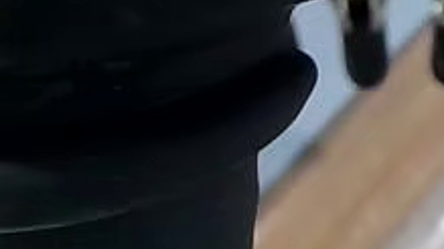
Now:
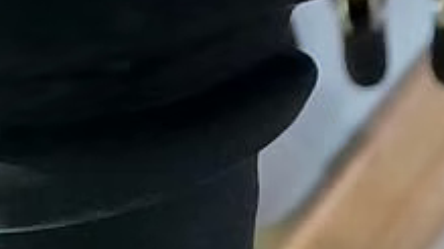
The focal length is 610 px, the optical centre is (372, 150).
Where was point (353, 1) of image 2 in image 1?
on the gripper
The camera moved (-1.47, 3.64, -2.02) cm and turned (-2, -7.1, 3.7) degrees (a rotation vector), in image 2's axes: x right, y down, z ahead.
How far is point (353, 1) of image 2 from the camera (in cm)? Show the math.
In image 1: it moves with the camera, so can't triangulate
Depth ~ 15.0 cm
